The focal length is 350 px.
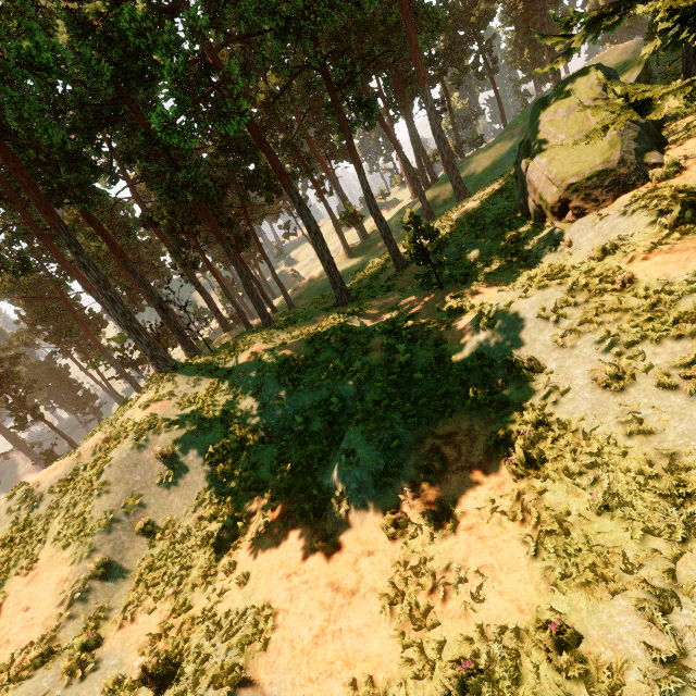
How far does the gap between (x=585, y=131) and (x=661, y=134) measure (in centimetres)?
314

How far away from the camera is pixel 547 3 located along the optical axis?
51.3 metres

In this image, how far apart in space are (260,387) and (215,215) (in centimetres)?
2729

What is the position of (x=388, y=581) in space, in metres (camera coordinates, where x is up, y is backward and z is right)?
(-4.29, -6.39, 0.75)

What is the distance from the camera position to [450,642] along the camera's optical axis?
5.12 meters

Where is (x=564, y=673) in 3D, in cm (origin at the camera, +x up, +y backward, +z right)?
(-378, -404, 252)

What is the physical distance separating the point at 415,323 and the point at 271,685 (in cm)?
1000

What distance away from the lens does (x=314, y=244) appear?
66.5ft

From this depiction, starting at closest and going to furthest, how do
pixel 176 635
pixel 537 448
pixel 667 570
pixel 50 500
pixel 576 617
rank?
1. pixel 667 570
2. pixel 576 617
3. pixel 537 448
4. pixel 176 635
5. pixel 50 500

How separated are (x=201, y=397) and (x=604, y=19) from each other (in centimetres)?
2016

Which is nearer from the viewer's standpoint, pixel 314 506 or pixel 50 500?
pixel 314 506

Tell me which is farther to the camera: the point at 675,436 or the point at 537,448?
the point at 537,448

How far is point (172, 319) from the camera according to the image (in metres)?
33.5

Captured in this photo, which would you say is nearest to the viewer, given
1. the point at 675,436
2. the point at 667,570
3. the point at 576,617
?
the point at 667,570

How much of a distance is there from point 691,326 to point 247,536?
443 inches

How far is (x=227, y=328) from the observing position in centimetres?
4638

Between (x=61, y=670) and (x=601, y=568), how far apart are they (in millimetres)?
11499

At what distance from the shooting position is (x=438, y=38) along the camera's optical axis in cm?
5822

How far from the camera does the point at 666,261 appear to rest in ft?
23.7

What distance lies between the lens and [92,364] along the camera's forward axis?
50.6 m

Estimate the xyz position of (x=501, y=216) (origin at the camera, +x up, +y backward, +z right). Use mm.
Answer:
(5951, -15805, 6989)

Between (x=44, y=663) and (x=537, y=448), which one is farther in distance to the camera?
(x=44, y=663)

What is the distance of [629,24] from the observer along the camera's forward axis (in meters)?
61.4
